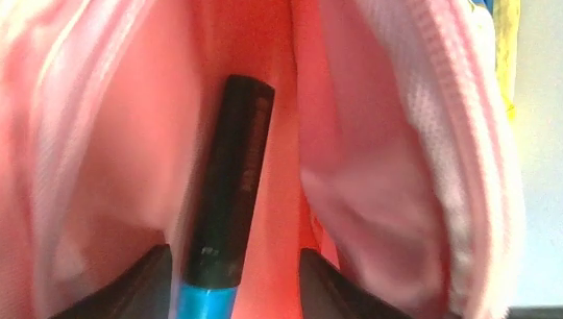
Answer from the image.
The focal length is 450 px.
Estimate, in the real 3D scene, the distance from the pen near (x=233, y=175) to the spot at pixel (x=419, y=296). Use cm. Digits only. 6.7
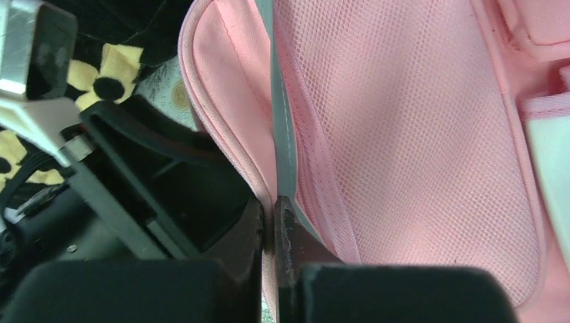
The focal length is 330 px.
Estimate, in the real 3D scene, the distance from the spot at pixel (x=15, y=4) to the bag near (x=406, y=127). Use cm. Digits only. 17.9
